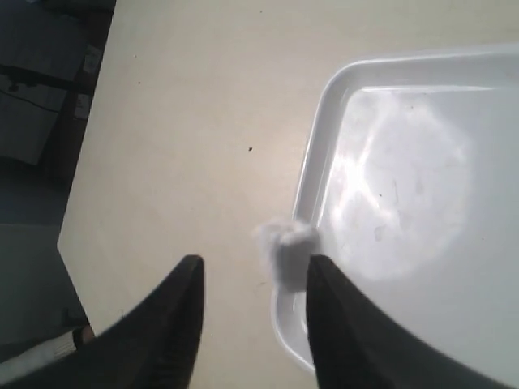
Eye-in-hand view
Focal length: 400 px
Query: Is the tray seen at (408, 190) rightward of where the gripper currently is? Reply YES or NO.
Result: YES
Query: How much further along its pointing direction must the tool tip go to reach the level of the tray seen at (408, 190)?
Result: ~98 millimetres
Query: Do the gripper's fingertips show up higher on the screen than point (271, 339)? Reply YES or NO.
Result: YES
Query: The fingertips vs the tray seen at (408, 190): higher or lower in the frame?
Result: lower
